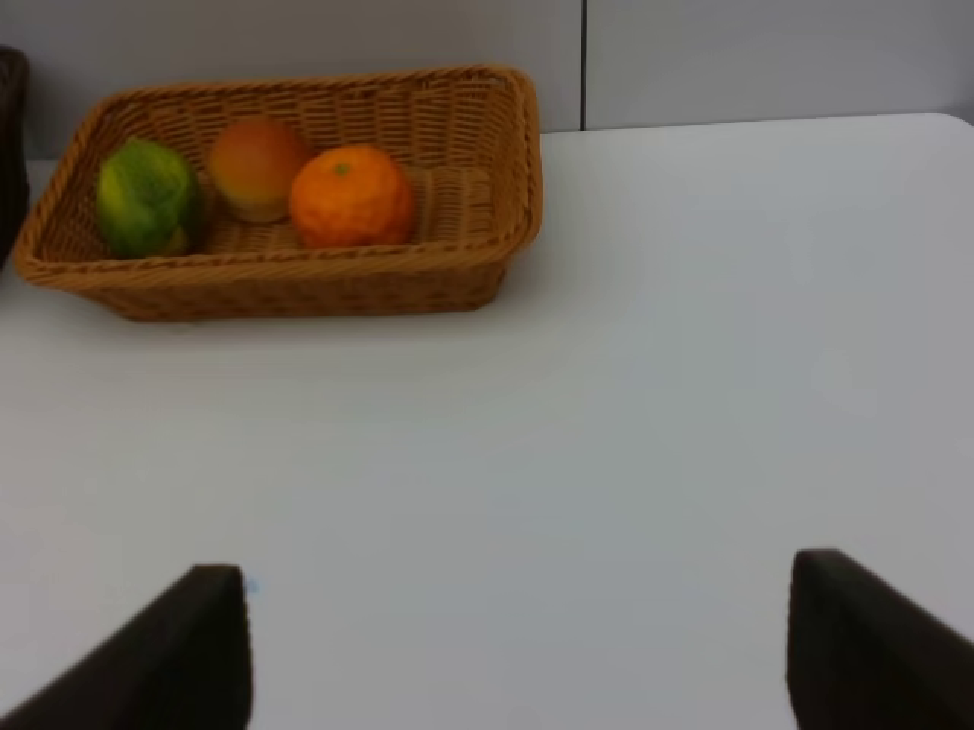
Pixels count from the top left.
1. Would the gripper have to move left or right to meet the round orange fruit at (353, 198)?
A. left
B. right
A. left
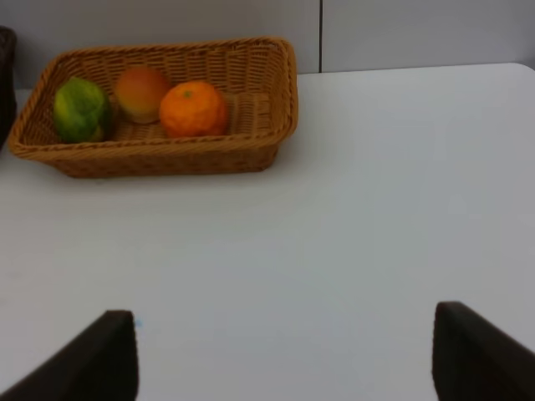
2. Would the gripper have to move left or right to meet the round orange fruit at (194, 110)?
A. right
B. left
B. left
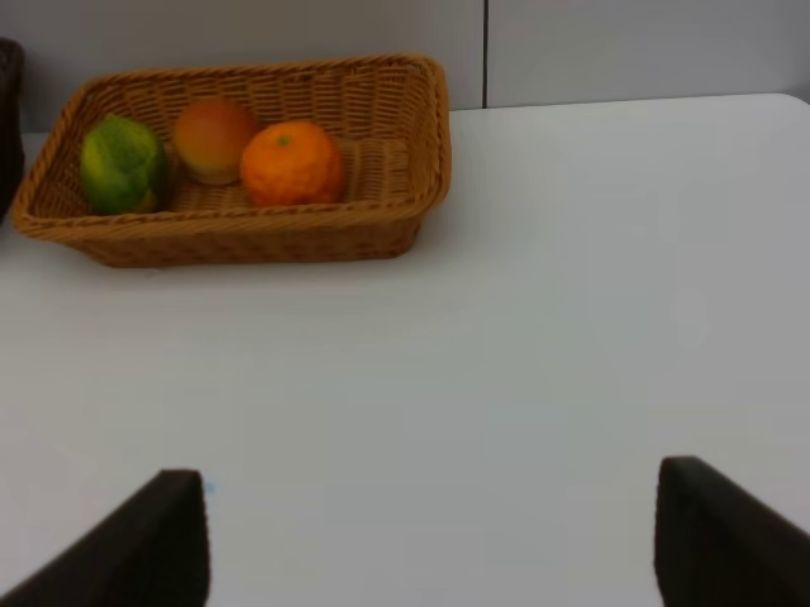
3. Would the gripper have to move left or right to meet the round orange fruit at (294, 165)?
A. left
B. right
A. left
